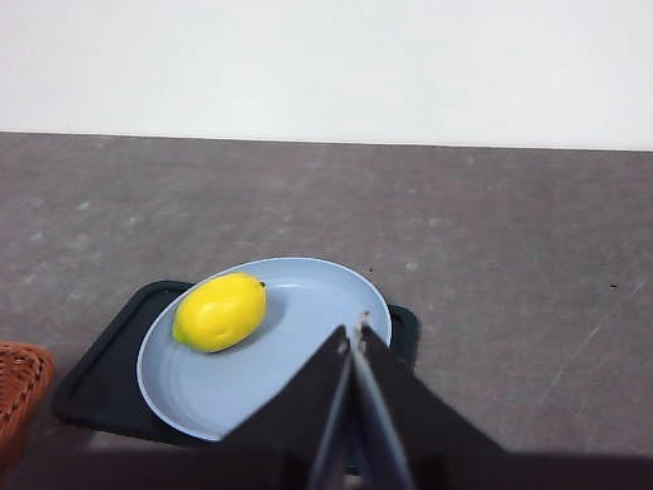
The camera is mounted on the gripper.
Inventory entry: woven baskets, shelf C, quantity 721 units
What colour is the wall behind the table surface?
White
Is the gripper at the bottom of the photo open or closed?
Closed
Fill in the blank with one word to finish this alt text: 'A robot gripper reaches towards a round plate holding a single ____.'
Lemon
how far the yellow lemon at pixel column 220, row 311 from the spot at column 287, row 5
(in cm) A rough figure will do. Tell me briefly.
Around 45 cm, point to point.
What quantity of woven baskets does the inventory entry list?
The entry lists 721 units of woven baskets.
